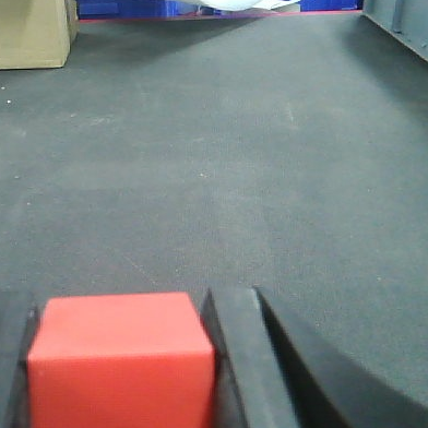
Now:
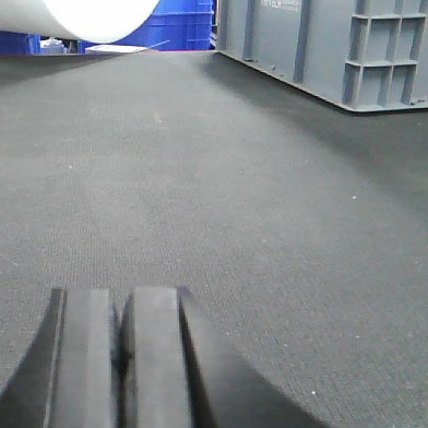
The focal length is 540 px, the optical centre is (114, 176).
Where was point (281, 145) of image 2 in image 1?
[416, 157]
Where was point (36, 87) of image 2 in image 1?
[172, 67]
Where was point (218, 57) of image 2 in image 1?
[364, 23]
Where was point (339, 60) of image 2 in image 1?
out of view
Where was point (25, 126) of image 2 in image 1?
[161, 119]
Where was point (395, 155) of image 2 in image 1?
out of view
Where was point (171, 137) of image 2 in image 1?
[302, 139]
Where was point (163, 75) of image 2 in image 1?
[300, 51]
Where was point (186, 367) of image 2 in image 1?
on the gripper
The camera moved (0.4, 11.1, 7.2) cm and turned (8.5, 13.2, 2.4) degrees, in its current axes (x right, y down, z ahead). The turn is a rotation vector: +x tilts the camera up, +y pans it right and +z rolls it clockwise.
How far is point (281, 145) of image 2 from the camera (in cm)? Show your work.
In image 1: (416, 157)
Lens distortion: too large to triangulate
Depth ≈ 68.9 cm
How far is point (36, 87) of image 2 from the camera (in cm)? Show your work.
In image 1: (172, 67)
Lens distortion: small
Corrected for the turn = (172, 67) rotated by (-8.5, -13.2, -2.4) degrees = (44, 149)
Parallax in y = 149 - 87 = 62 px
Pixels from centre = 149 - 176 = -27 px
Depth = (focal length × move down - pixels from centre × move ahead) / parallax = (540 × 11.1 - (-27) × 7.2) / 62 = (5994 - (-194.4)) / 62 = 6188.4 / 62 = 99.8 cm
